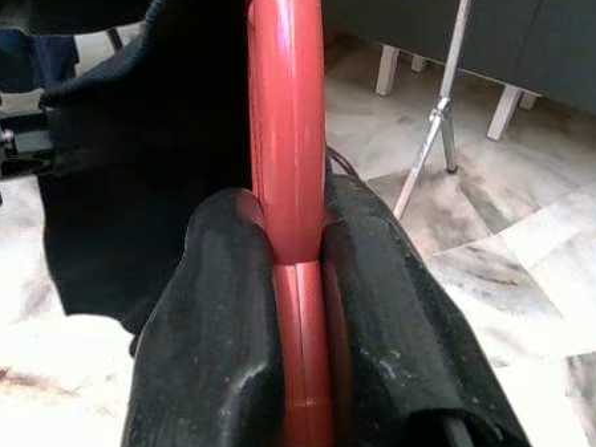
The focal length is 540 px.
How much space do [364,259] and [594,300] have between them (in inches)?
49.58

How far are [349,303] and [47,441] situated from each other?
0.995 meters

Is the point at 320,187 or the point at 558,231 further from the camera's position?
the point at 558,231

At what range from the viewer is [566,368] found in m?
1.041

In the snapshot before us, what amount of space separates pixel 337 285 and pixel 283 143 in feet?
0.067

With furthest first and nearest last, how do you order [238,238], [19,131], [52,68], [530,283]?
[530,283]
[52,68]
[19,131]
[238,238]

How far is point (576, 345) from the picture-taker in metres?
1.081

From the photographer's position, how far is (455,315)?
67mm

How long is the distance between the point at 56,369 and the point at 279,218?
3.459 feet

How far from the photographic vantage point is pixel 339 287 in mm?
69

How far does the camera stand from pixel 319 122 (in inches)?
2.97

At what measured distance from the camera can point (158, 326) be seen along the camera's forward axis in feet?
0.212

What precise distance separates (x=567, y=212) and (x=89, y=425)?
118.1 cm

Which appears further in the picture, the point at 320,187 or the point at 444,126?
the point at 444,126

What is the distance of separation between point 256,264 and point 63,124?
0.378 ft

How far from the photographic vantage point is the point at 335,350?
0.226 feet

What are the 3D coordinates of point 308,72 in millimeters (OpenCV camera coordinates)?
(1, -20, 73)

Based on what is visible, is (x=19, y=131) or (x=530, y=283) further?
(x=530, y=283)

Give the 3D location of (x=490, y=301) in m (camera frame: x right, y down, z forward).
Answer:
(0.400, 0.165, 1.158)

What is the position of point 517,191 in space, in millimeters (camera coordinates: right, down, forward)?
(556, -80, 1429)

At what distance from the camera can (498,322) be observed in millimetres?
1116

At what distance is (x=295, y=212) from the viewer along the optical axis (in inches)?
2.95

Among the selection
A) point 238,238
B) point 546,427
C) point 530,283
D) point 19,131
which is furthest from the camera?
point 530,283
